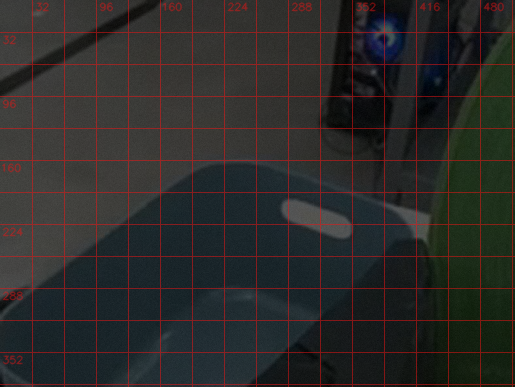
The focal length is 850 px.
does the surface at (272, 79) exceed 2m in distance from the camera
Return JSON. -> {"result": true}
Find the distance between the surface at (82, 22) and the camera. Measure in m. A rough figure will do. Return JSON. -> {"result_m": 3.2}
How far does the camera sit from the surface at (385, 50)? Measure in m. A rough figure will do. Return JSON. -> {"result_m": 2.4}
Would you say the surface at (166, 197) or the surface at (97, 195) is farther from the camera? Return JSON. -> {"result": "surface at (97, 195)"}
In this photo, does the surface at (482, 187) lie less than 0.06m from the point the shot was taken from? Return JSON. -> {"result": false}
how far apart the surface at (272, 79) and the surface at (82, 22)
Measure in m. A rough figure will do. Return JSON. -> {"result_m": 0.8}
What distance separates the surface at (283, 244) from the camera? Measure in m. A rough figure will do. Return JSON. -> {"result_m": 0.7}
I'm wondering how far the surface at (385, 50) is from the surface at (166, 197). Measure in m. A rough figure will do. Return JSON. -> {"result_m": 1.8}
